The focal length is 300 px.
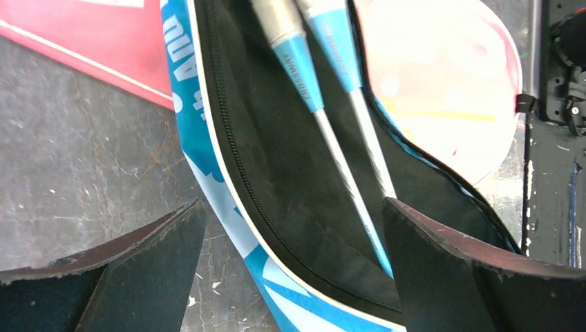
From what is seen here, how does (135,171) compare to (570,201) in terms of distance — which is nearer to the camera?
(135,171)

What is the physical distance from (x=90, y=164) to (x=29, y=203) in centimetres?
5.6

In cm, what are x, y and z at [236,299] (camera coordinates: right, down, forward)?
(-5.7, 12.3, 27.6)

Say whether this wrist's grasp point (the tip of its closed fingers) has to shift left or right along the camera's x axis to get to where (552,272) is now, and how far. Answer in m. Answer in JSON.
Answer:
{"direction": "right", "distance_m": 0.052}

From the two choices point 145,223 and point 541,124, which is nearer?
point 145,223

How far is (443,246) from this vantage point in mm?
86

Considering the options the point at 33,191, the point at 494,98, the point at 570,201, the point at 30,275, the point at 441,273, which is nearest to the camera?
the point at 30,275

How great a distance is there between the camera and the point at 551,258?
34.2 centimetres

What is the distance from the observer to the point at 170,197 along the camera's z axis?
0.902 ft

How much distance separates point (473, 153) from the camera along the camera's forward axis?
12.09 inches

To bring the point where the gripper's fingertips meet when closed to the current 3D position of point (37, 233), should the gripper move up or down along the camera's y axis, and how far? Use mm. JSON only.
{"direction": "down", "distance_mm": 38}

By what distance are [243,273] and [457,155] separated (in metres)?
0.24

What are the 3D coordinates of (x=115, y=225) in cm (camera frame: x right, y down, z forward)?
(-16.2, 5.2, 26.4)

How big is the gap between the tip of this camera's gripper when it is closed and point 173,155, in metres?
0.18

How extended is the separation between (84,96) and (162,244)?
0.25m

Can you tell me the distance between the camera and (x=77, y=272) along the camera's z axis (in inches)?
2.48

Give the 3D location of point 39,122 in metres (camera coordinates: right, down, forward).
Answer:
(-0.229, -0.039, 0.262)

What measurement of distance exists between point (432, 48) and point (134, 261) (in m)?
0.32

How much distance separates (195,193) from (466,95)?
28.9cm

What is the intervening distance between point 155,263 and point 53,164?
240 mm

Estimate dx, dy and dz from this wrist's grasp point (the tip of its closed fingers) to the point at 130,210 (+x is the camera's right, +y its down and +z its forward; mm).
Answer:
(-148, 21, 119)

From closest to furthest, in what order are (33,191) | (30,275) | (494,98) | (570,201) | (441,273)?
1. (30,275)
2. (441,273)
3. (33,191)
4. (494,98)
5. (570,201)

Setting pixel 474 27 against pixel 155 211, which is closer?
pixel 155 211

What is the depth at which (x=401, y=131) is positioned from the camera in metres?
0.29

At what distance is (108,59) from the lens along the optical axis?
26.1 centimetres

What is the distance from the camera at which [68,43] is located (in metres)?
0.26

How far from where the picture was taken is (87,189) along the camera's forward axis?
0.863 feet
